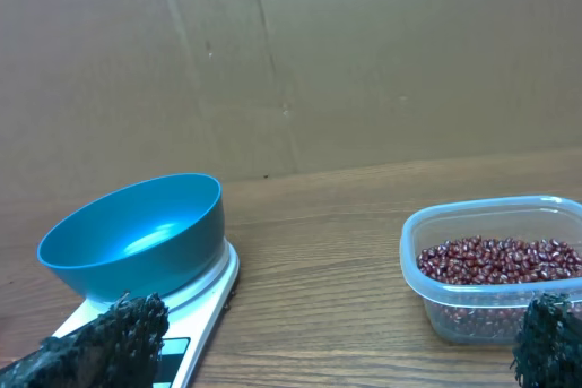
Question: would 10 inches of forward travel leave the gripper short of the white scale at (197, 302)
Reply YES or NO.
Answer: NO

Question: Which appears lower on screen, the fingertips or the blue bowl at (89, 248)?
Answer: In the image, the fingertips appear lower than the blue bowl at (89, 248).

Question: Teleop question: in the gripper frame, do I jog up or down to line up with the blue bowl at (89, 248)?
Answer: In the gripper's frame, pointing straight at the blue bowl at (89, 248) requires the gripper to move down.

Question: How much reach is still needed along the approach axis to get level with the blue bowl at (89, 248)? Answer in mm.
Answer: The blue bowl at (89, 248): 247 millimetres.

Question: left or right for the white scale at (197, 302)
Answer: Left, that's it.

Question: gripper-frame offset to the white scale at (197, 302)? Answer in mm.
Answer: Go 143 millimetres to the left, 176 millimetres down and 195 millimetres forward.

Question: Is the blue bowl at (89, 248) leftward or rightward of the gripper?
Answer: Looks like left.

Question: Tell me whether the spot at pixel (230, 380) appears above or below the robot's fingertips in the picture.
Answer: In the picture, the spot at pixel (230, 380) is below the robot's fingertips.

